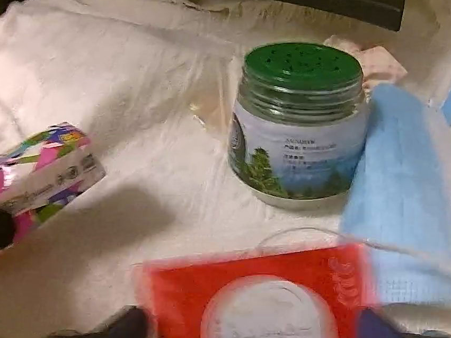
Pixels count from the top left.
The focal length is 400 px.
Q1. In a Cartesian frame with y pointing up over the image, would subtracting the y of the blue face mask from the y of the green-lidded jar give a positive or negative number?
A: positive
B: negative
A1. A

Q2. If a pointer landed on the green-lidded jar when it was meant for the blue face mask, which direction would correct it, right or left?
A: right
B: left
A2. A

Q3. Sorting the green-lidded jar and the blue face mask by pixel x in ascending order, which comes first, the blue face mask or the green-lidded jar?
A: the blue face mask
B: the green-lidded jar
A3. B

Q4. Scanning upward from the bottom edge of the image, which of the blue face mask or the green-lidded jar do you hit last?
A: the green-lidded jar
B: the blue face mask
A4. A

